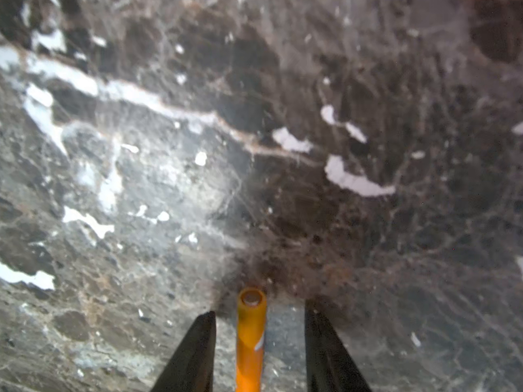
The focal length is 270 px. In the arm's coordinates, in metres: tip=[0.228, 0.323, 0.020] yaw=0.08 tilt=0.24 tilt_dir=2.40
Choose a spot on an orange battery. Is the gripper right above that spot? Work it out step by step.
Orange battery: pixel (250, 346)
Going straight down, the gripper lands at: (255, 329)
Gap right in the image ≈ -0.001 m
Gap up in the image ≈ -0.006 m
Image right, in the arm's axes = (cos(yaw), sin(yaw)) = (cos(0.08), sin(0.08)) = (0.997, 0.080)
Image up, in the arm's axes = (-sin(yaw), cos(yaw)) = (-0.080, 0.997)
Move = gap right * image right + gap up * image up = -0.001 * (0.997, 0.080) + (-0.006) * (-0.080, 0.997) = (-0.001, -0.006) m
Target = tip + move = (0.228, 0.323) + (-0.001, -0.006) = (0.227, 0.317) m
Length of the move = sqrt((-0.001)^2 + (-0.006)^2) = 0.006 m
Lined up (within 0.02 m)? 0.006 < 0.02, so yes
